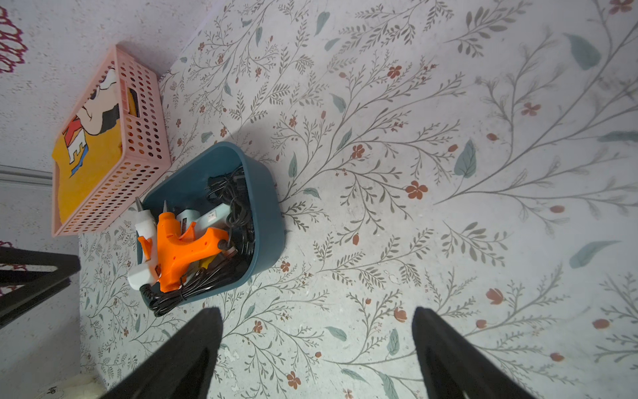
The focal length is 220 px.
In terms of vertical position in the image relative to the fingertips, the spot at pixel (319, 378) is further down.
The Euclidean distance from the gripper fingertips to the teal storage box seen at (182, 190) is 14 inches.
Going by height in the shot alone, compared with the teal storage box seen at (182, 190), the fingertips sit lower.
